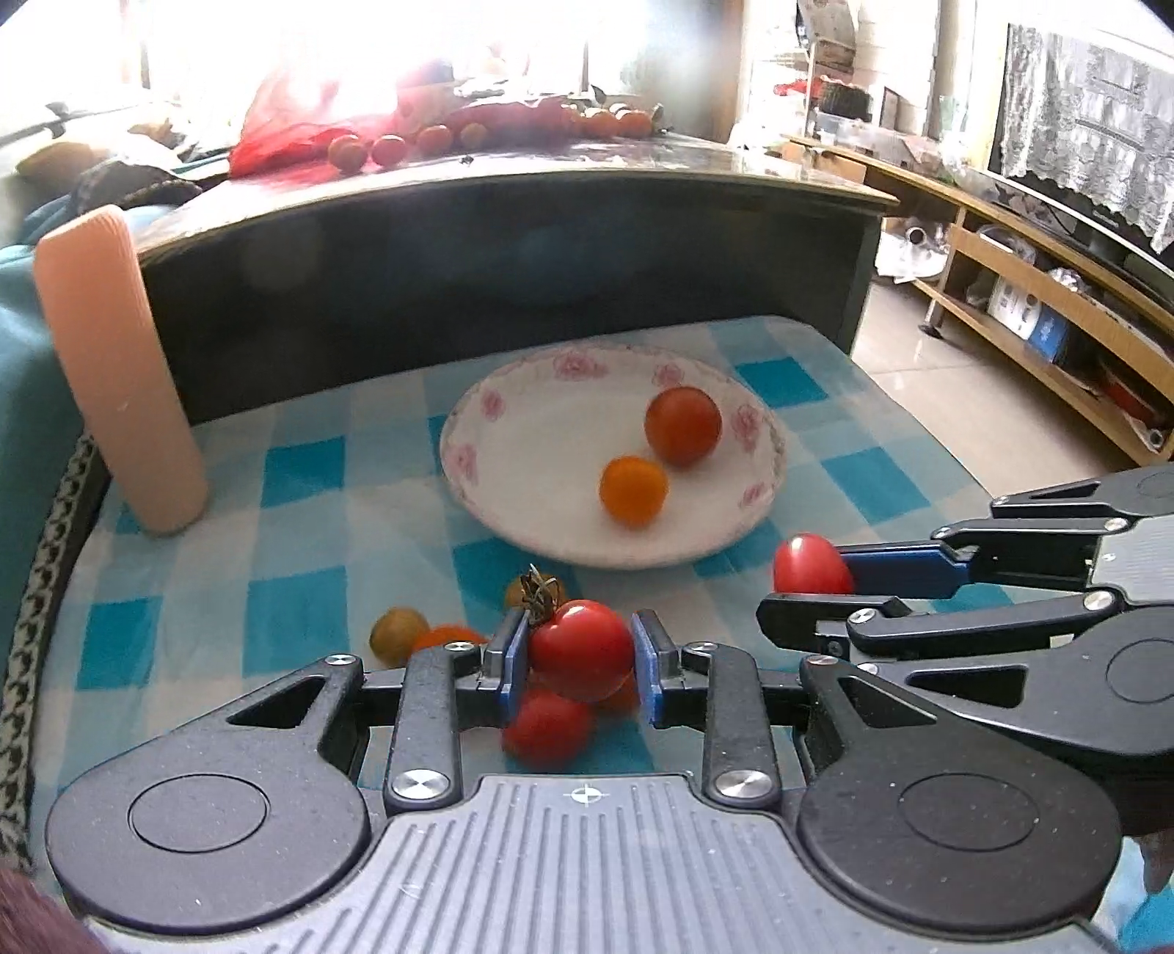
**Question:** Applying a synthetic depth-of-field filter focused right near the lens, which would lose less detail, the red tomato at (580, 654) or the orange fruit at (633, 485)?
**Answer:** the red tomato

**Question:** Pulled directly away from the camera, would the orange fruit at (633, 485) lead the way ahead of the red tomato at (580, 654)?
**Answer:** yes

